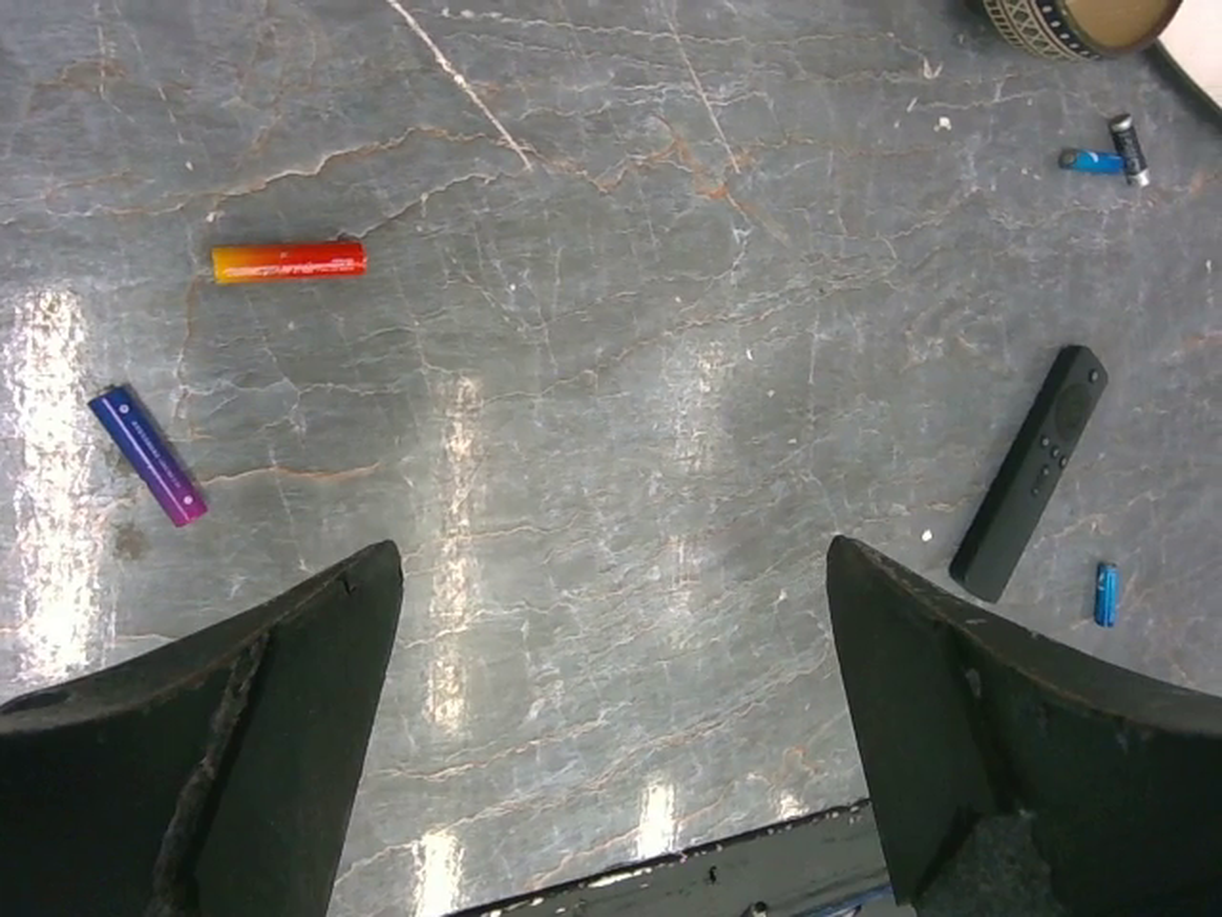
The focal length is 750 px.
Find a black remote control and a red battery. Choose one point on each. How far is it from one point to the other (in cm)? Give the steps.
Black remote control: pixel (1003, 526), depth ≈ 40.5 cm
Red battery: pixel (316, 258), depth ≈ 22.3 cm
Gap across the image ≈ 31.4 cm
Depth gap = 40.5 - 22.3 = 18.2 cm
Total distance = √(gap across the image² + depth gap²) = √(31.4² + 18.2²) = 36.3 cm
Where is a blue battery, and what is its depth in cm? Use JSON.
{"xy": [1110, 577], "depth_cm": 47.9}
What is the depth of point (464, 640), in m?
0.279
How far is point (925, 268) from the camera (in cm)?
35.8
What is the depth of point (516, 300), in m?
0.265
